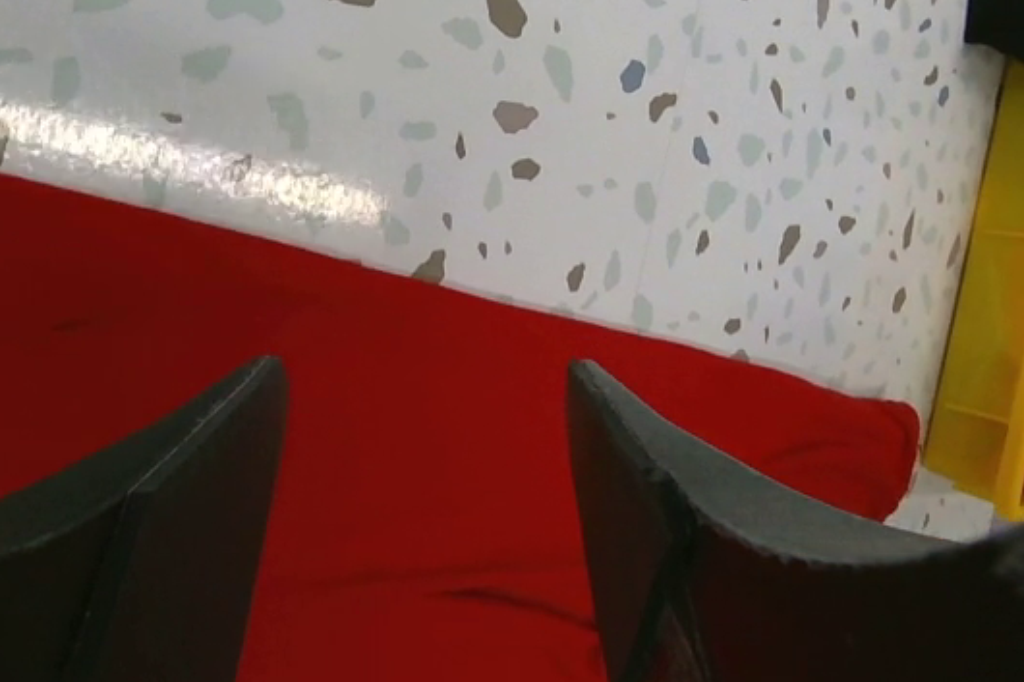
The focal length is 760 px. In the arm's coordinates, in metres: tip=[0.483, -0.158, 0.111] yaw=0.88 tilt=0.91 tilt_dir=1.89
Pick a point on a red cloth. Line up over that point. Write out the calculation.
Red cloth: pixel (24, 321)
Spot straight below the gripper: (253, 300)
Offset right in the image ≈ -0.061 m
Offset up in the image ≈ 0.000 m
Image right, in the arm's axes = (cos(yaw), sin(yaw)) = (cos(0.88), sin(0.88)) = (0.637, 0.771)
Image up, in the arm's axes = (-sin(yaw), cos(yaw)) = (-0.771, 0.637)
Move = offset right × image right + offset up × image up = -0.061 × (0.637, 0.771) + 0.000 × (-0.771, 0.637) = (-0.039, -0.047) m
Goal = tip + move = (0.483, -0.158) + (-0.039, -0.047) = (0.444, -0.205) m
Distance to move = √((-0.039)² + (-0.047)²) = 0.061 m
Lined up before the move (within 0.02 m)? 0.061 ≥ 0.02, so no
